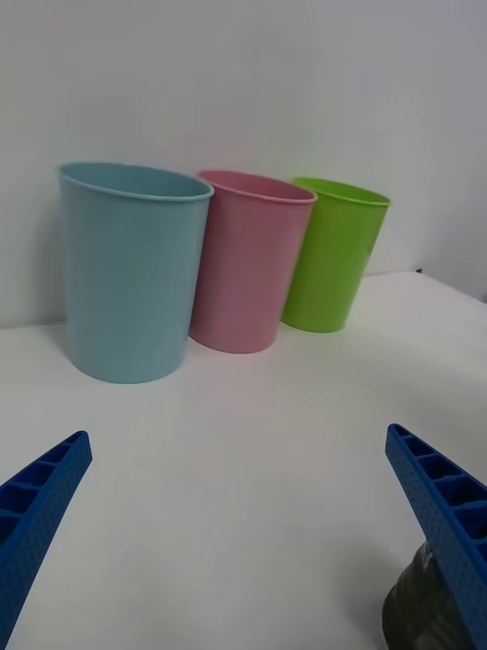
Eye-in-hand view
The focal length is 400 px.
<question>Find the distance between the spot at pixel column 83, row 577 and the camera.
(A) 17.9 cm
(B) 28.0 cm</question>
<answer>B</answer>
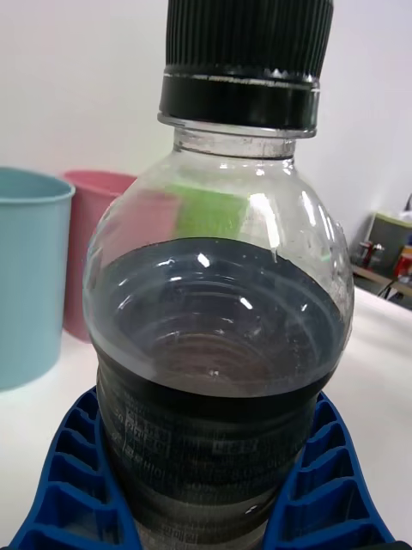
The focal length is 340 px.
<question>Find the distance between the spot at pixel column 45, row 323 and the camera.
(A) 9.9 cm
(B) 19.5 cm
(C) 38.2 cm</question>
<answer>C</answer>
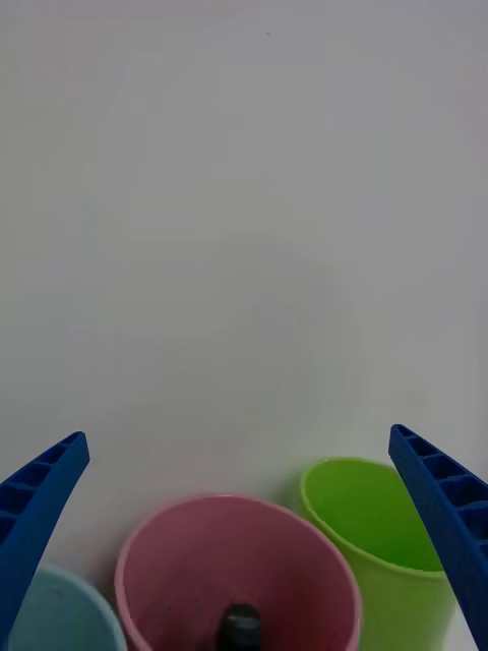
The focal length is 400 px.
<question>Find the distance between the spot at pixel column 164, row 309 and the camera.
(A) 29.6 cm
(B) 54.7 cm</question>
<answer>A</answer>
